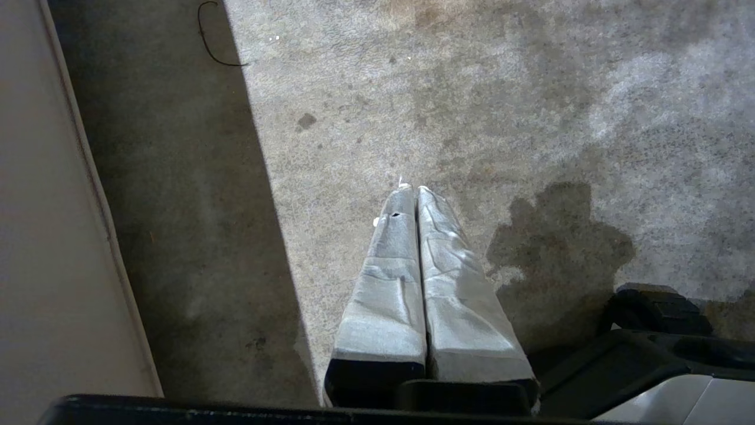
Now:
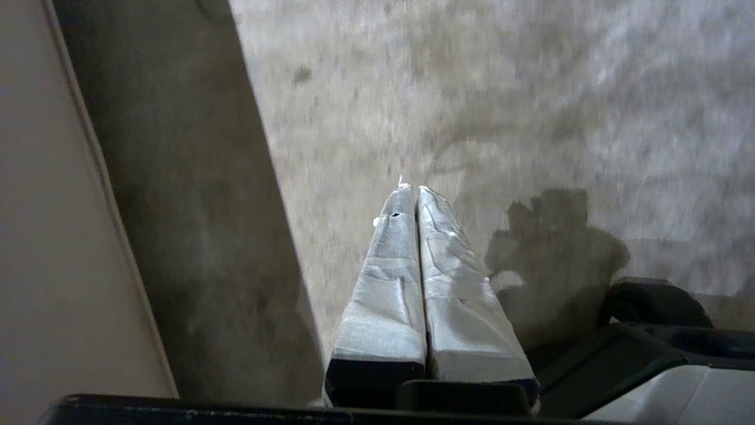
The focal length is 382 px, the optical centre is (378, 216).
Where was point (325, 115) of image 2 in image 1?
[328, 162]
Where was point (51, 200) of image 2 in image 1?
[61, 267]
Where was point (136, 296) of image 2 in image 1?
[139, 347]
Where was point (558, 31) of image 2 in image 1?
[560, 88]
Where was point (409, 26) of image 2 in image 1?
[413, 79]
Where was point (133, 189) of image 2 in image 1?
[138, 226]
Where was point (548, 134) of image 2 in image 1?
[546, 187]
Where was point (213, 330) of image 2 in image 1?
[212, 364]
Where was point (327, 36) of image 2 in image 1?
[332, 85]
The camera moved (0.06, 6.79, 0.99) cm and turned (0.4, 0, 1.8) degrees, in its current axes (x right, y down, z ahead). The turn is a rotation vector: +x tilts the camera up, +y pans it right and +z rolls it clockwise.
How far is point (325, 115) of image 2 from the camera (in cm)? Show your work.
Match in image 1: (328, 162)
Lens distortion: small
Without the rotation = (328, 162) rotated by (-0.4, 0, -1.8) degrees = (326, 166)
Shift in y = 166 - 115 = 51 px
Pixels from centre = 166 - 216 = -50 px
Depth = (focal length * move down - pixels from centre * move ahead) / shift = (382 * 6.79 - (-50) * 0.99) / 51 = (2593.78 - (-49.5)) / 51 = 2643.28 / 51 = 51.8 cm
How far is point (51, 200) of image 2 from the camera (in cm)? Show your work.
Match in image 1: (61, 267)
Lens distortion: small
Without the rotation = (61, 267) rotated by (-0.4, 0, -1.8) degrees = (62, 280)
Shift in y = 280 - 200 = 80 px
Pixels from centre = 280 - 216 = 64 px
Depth = (focal length * move down - pixels from centre * move ahead) / shift = (382 * 6.79 - 64 * 0.99) / 80 = (2593.78 - 63.36) / 80 = 2530.42 / 80 = 31.6 cm
